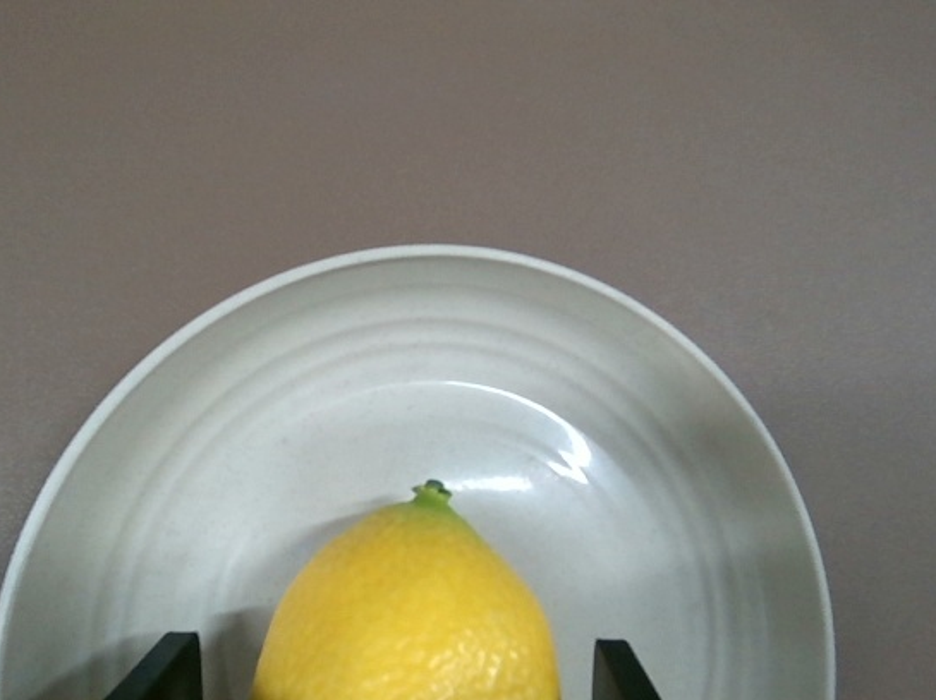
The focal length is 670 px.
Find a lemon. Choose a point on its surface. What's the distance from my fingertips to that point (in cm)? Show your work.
Where the fingertips would meet: pixel (398, 670), depth ≈ 16.4 cm
Lemon: pixel (406, 699), depth ≈ 11.2 cm
Ahead = object depth − fingertip depth = 11.2 − 16.4 = -5.2 cm
Right of the fingertips ≈ 0.5 cm
Down from the fingertips ≈ -1.5 cm
Total distance = √(ahead² + right² + down²) = √((-5.2)² + 0.5² + (-1.5)²) = 5.4 cm
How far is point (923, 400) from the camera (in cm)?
22.1
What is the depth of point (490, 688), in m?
0.115
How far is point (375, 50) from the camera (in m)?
0.193
